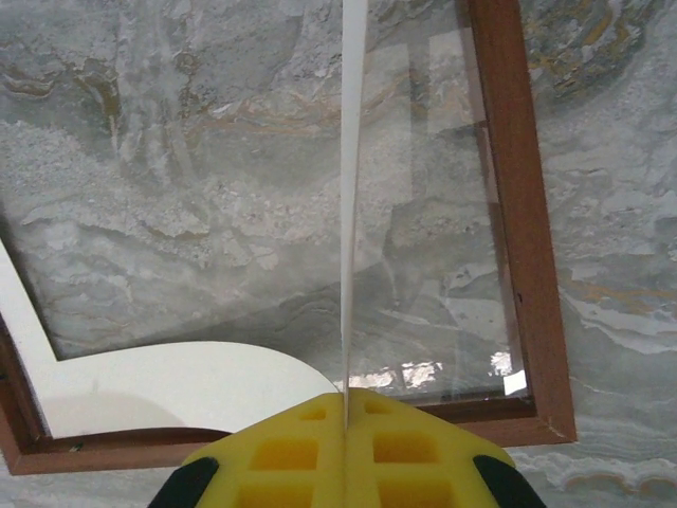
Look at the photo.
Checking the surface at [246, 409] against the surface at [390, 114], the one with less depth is the surface at [390, 114].
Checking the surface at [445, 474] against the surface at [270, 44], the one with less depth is the surface at [445, 474].
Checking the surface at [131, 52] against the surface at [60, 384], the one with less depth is the surface at [131, 52].
